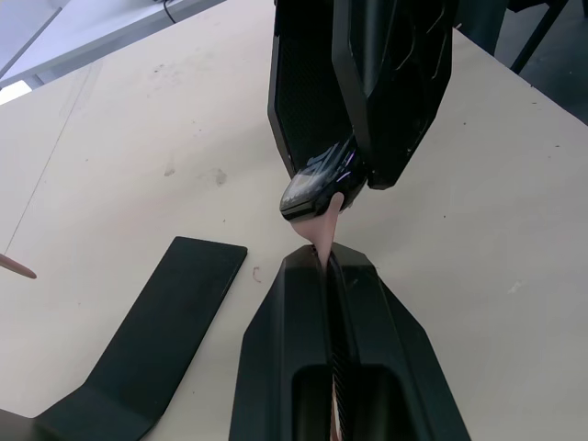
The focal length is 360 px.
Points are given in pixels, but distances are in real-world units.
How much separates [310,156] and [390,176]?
3.5 cm

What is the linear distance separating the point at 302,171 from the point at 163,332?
0.136 meters

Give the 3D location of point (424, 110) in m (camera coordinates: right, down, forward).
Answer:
(0.031, -0.026, 0.083)

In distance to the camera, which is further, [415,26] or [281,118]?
[281,118]

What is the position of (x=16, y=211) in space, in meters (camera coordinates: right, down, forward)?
(-0.268, -0.010, 0.350)

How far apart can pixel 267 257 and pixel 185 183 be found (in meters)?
0.111

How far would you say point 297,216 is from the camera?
0.089 m

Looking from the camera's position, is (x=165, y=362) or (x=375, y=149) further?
(x=165, y=362)

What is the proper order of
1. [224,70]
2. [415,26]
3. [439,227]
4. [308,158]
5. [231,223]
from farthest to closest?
[224,70]
[231,223]
[439,227]
[308,158]
[415,26]

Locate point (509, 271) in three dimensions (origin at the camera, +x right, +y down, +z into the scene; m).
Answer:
(0.093, 0.021, 0.152)

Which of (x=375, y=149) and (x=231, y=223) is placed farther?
(x=231, y=223)

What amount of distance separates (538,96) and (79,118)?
1.580ft

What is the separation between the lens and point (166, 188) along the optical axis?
0.282m

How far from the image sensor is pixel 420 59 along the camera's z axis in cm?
7.8

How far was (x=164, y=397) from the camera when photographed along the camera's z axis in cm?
16.7

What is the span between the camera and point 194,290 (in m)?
0.201

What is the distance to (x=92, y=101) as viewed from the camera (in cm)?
47.8

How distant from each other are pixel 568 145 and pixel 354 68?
0.175m

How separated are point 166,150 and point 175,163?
3.0cm

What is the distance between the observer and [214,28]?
0.499 meters

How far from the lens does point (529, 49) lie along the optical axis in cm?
68.4

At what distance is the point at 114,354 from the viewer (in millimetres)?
191

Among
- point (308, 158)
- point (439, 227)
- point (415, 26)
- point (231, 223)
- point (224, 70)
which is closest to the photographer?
point (415, 26)
